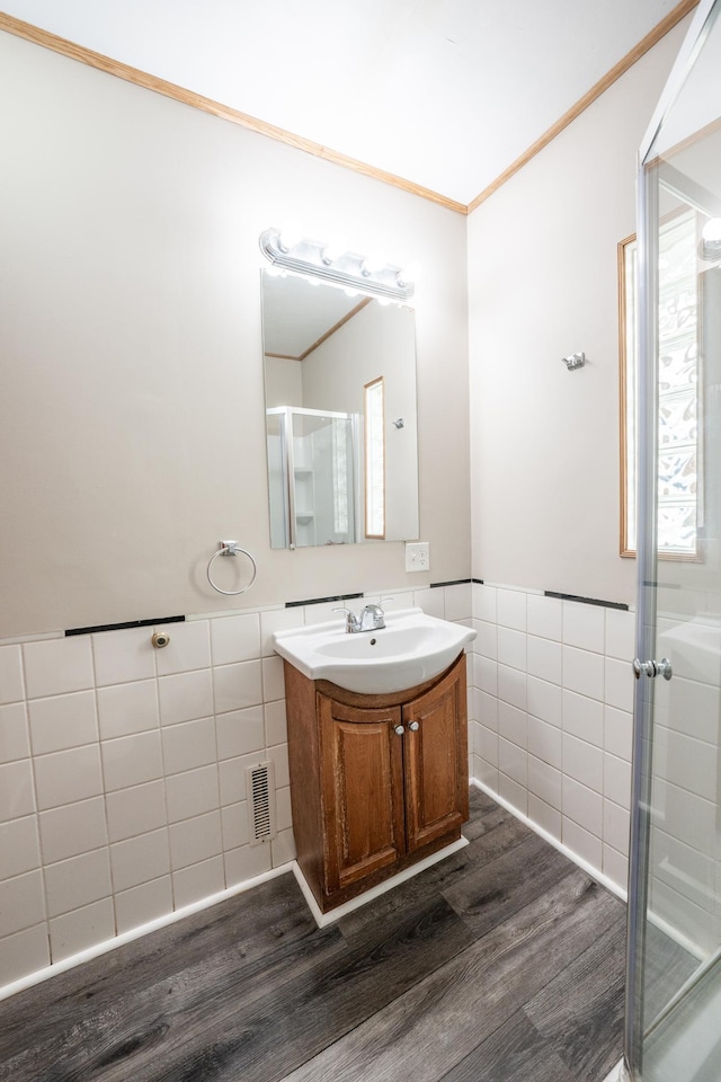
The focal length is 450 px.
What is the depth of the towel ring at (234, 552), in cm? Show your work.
Opposite edges: (232, 540), (232, 597)
Real size ≈ 18.5 cm
Apparent size = 597 − 540 = 57 px
Distance from the camera = focal length × real size ÷ apparent size = 450 × 18.5 ÷ 57 = 146.1 cm
